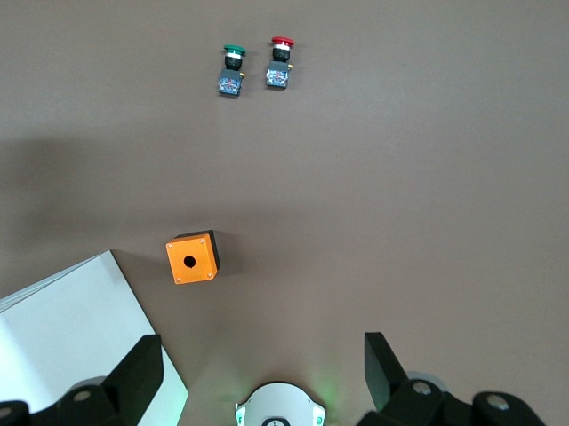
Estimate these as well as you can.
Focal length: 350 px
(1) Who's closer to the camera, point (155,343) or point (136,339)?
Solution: point (155,343)
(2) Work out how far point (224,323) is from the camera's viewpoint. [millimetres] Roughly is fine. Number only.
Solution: 701
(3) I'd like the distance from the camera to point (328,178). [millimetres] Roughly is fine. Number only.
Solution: 635
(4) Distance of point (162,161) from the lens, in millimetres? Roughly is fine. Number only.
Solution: 637
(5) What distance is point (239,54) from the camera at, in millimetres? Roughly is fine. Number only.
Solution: 574
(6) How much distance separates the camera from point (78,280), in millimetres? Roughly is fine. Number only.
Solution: 548
